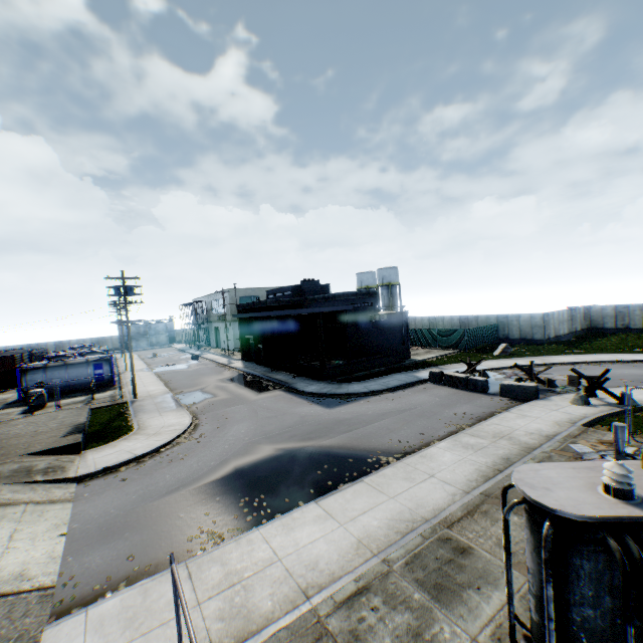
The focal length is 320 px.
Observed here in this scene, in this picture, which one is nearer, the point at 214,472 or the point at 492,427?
the point at 214,472

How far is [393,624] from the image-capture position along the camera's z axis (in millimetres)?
5898

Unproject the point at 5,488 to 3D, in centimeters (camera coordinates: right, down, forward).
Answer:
(-1113, 589, 1132)

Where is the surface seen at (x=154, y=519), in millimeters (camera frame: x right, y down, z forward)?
(-5146, 6104, 9891)

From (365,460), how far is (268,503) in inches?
162

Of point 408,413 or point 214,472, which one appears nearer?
point 214,472

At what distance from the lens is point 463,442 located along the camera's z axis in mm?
13000

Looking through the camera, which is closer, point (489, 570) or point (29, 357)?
point (489, 570)

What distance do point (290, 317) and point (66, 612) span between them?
24.1 metres

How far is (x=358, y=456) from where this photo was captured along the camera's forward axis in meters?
12.9

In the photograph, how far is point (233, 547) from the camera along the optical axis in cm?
818

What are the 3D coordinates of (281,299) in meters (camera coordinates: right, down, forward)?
(-4.15, -2.26, 33.62)

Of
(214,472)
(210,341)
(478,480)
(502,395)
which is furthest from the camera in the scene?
(210,341)

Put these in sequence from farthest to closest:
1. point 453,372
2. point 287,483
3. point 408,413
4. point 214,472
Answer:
point 453,372 → point 408,413 → point 214,472 → point 287,483

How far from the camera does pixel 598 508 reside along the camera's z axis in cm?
423

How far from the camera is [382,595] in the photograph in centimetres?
650

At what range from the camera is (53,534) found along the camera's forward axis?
940 centimetres

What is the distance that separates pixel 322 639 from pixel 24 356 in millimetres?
47325

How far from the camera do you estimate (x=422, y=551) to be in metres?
7.56

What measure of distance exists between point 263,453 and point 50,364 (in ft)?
86.2

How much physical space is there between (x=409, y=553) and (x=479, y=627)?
1.97 metres

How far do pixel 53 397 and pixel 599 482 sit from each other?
36.1 m

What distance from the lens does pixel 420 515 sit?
8789mm
